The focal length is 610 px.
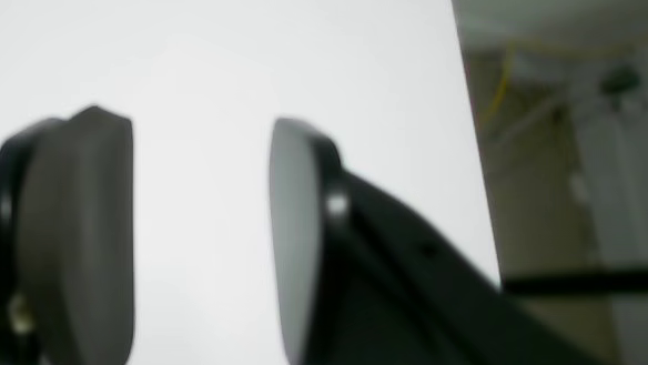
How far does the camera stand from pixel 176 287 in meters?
0.215

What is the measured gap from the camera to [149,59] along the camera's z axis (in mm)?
234

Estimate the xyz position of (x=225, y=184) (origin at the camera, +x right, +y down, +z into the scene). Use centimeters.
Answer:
(-3.9, 0.1, 23.9)

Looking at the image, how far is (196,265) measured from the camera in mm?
221

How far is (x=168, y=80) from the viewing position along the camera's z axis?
0.236 meters

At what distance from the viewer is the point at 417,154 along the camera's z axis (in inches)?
11.62

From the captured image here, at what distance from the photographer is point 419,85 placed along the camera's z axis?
0.309 m

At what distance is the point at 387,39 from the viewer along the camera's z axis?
30.5cm

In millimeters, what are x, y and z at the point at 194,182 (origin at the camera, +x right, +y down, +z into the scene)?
(-50, 0, 231)

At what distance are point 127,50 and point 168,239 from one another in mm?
76

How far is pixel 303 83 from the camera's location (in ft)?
0.892

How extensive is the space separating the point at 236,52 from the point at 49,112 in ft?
0.279

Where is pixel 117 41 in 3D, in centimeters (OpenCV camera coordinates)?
(-8.1, -5.5, 22.8)

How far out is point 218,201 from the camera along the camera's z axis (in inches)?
9.23
